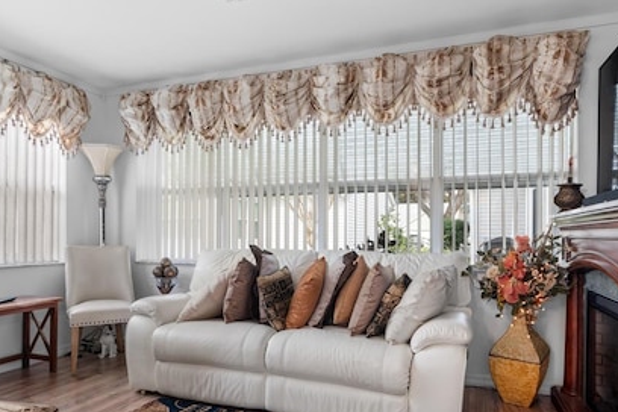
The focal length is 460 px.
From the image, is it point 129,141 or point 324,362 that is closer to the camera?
point 324,362

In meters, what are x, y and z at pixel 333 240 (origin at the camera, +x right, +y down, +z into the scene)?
(0.20, 0.28, 3.69)

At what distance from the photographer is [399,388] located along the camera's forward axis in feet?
7.38

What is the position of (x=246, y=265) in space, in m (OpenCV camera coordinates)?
(-0.41, 0.40, 3.02)

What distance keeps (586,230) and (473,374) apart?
4.96 feet

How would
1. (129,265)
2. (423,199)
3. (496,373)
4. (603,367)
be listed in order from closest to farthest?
(603,367), (496,373), (423,199), (129,265)

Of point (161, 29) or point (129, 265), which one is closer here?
point (161, 29)

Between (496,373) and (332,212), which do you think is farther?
(332,212)

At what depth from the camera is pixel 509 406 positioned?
2736 millimetres

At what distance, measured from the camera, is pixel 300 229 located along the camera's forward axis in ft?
12.4

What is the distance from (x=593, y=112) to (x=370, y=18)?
1.57 metres

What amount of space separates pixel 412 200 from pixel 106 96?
3.05 metres

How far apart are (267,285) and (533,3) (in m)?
2.36

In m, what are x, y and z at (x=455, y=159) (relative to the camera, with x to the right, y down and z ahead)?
(1.07, -0.33, 3.39)

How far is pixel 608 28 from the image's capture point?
302cm

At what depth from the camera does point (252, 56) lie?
369 centimetres

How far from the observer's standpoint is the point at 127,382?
3183mm

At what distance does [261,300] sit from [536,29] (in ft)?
8.32

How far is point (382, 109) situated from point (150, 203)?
91.2 inches

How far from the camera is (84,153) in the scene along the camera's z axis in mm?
4264

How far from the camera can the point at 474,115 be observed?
3.32m

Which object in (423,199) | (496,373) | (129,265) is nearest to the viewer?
(496,373)

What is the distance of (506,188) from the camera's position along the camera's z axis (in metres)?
3.26
